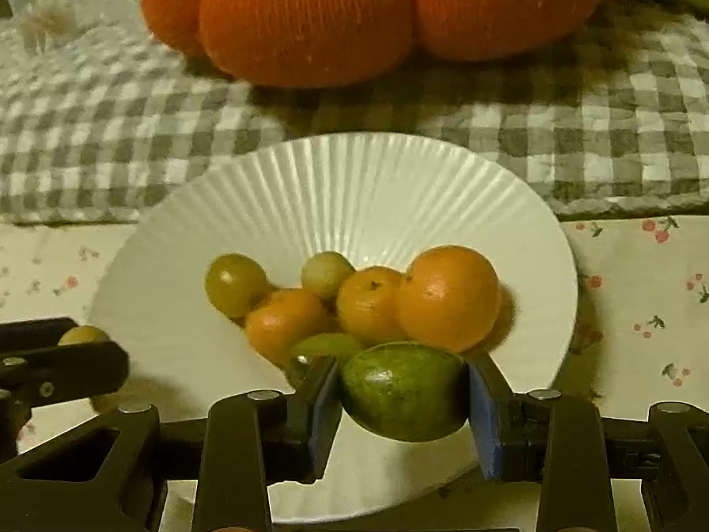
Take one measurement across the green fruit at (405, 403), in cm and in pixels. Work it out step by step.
Physical size: about 2.2 cm
Edges: (405, 341), (405, 442)
Size in the image = 442 - 341 = 101 px
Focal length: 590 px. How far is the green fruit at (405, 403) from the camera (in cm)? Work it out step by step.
Depth = focal length * physical size / size in the image = 590 * 2.2 / 101 = 12.9 cm
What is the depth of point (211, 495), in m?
0.066
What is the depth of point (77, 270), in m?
0.329
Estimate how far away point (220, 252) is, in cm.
28.1
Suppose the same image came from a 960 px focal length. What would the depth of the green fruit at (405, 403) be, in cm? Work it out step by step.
Depth = focal length * physical size / size in the image = 960 * 2.2 / 101 = 20.9 cm
